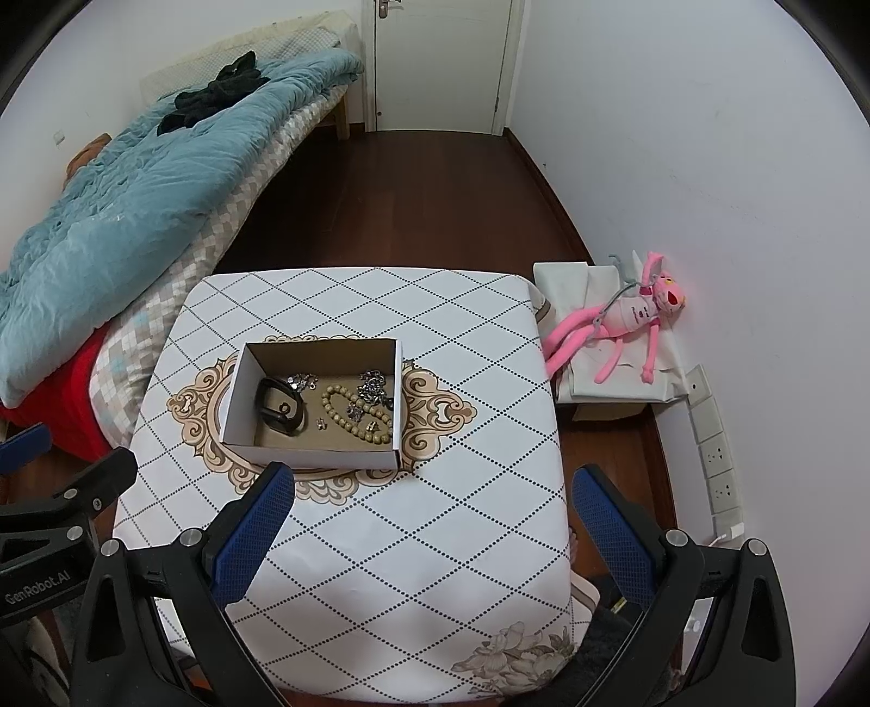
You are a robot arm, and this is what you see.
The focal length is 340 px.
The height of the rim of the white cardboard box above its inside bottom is 6.9 cm.
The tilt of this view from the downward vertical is 33 deg.
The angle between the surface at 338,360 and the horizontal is 86 deg.
